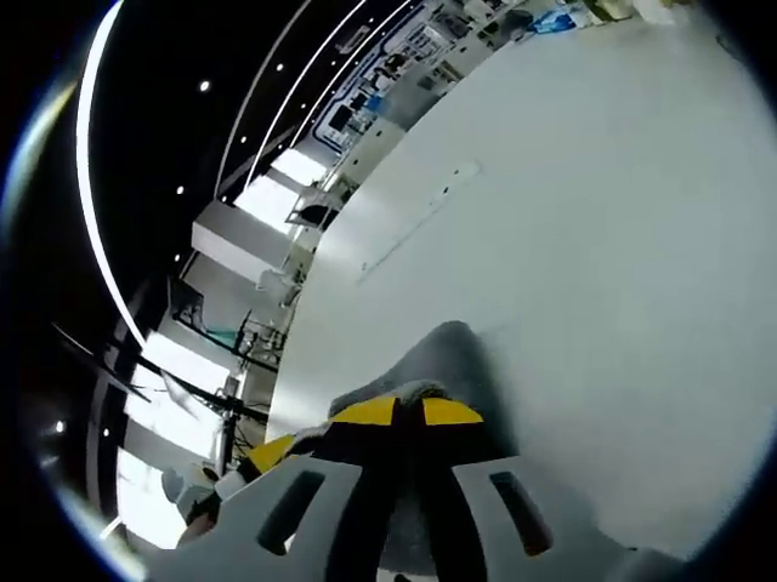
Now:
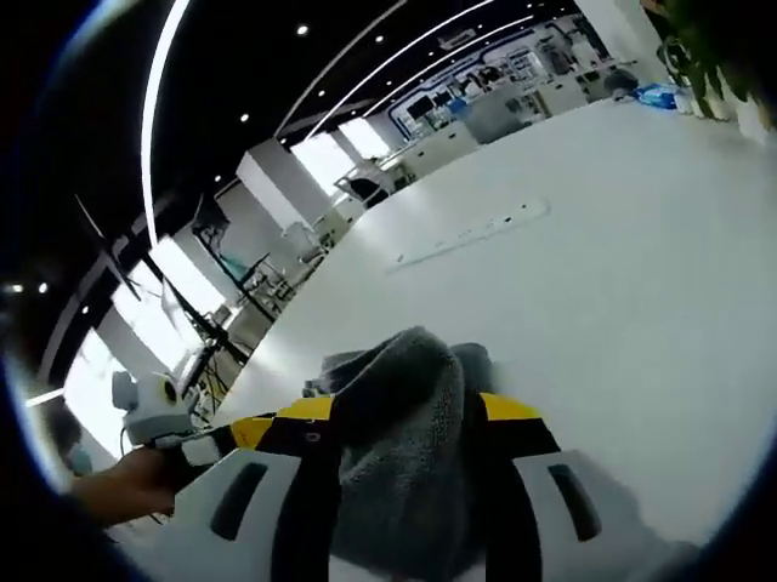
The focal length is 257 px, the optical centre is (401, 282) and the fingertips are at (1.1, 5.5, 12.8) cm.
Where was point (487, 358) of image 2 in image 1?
[469, 330]
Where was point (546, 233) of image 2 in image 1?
[485, 188]
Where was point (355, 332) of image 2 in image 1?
[351, 356]
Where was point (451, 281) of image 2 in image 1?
[415, 268]
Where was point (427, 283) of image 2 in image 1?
[395, 278]
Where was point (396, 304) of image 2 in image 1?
[375, 310]
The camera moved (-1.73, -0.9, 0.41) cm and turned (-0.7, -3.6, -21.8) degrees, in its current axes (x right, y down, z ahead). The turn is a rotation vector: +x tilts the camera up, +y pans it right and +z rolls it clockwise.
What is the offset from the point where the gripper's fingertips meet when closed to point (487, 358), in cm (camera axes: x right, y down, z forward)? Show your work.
In image 1: (469, 330)
Lens distortion: too large to triangulate
Depth ≈ 18.3 cm
Right of the camera ≈ 6.5 cm
Down from the camera ≈ 5.8 cm
From the fingertips = (right, down, depth) - fingertips = (6.5, 5.8, 18.3) - (1.1, 5.5, 12.8) = (5.4, 0.3, 5.5) cm
Would the fingertips close on that exact spot? no
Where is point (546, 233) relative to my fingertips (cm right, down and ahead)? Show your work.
In image 1: (485, 188)
Lens distortion: too large to triangulate
Depth ≈ 25.4 cm
Right of the camera ≈ 16.4 cm
Down from the camera ≈ -5.6 cm
From the fingertips = (right, down, depth) - fingertips = (16.4, -5.6, 25.4) - (1.1, 5.5, 12.8) = (15.3, -11.1, 12.6) cm
Would the fingertips close on that exact spot? no
